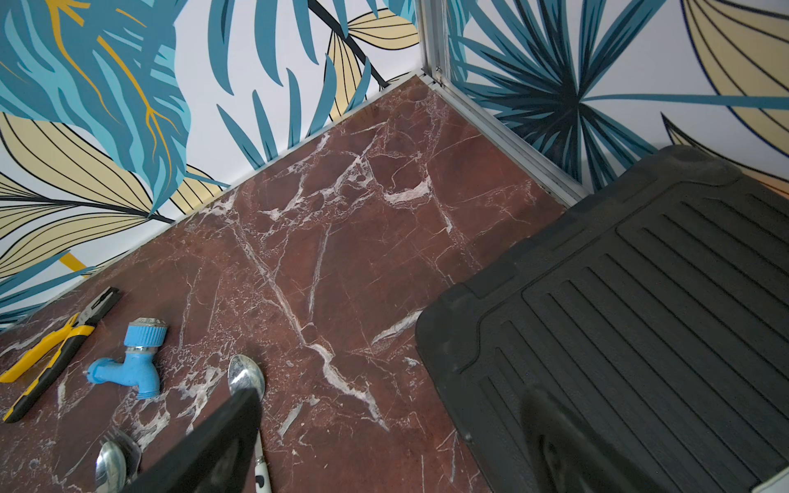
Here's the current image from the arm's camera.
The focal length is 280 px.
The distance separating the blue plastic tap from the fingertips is 38 centimetres.
